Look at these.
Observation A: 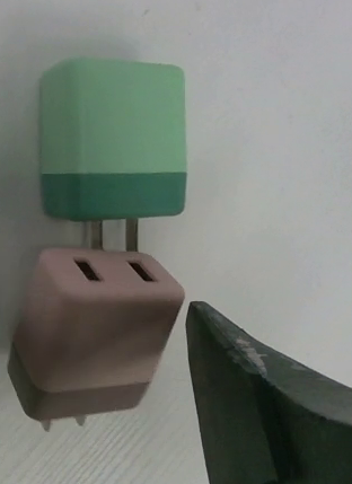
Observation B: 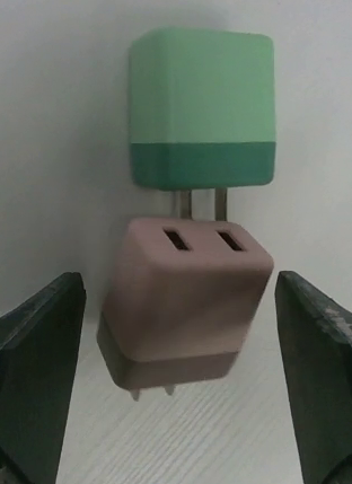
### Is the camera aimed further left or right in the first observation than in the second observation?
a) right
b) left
a)

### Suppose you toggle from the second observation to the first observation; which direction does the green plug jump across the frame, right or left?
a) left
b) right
a)

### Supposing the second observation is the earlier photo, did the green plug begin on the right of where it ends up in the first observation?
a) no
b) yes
b)

